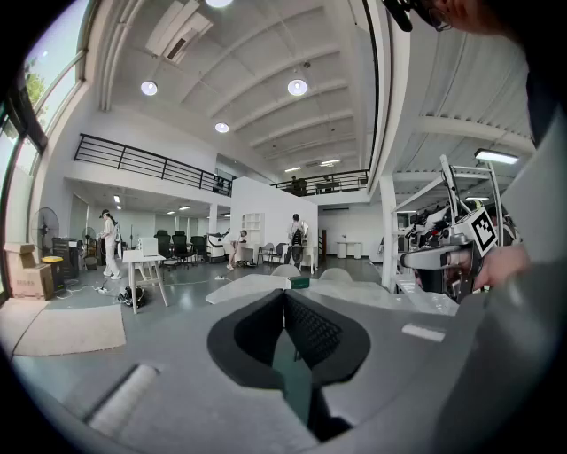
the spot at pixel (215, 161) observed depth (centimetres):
545.2
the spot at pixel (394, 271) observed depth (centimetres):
233.2
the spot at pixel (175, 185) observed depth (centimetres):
391.7
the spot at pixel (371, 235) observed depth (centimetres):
529.4
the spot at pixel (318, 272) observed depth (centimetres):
388.0
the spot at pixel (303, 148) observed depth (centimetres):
636.8
